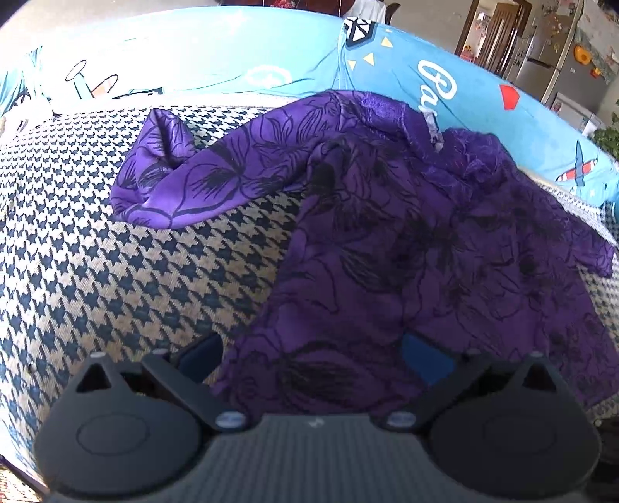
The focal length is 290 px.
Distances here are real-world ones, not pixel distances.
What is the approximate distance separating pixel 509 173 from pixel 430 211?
0.693 feet

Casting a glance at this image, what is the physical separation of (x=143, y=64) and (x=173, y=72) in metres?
0.07

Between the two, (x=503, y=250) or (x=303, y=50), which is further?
(x=303, y=50)

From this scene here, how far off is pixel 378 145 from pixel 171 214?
0.23 metres

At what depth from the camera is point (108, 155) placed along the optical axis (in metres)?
0.28

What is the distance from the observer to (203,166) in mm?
225

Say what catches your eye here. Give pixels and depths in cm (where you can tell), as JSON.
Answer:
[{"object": "light blue printed cover", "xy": [445, 77], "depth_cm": 39.6}, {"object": "fridge", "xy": [549, 66]}]

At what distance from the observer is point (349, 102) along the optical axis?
32.5 cm

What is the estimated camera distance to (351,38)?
14.27 inches

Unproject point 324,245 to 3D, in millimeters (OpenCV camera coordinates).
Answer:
(6, -14, 206)

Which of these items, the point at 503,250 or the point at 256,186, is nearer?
the point at 256,186

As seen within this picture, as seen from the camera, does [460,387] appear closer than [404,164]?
Yes

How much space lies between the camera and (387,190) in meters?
0.26

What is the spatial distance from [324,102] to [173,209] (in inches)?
8.85

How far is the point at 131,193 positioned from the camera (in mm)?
221

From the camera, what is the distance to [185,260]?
21.2cm

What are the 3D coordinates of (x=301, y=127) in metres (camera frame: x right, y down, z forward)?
(-0.016, -0.156, 0.299)

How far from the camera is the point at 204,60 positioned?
0.37 meters
